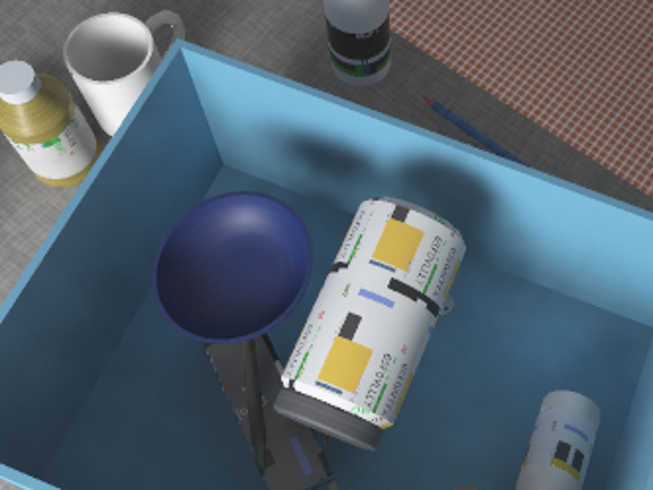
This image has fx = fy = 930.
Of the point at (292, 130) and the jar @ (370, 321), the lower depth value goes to the jar @ (370, 321).
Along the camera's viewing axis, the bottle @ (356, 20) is 757mm out.
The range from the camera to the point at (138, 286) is 749mm.
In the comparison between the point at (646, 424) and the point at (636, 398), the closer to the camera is the point at (646, 424).
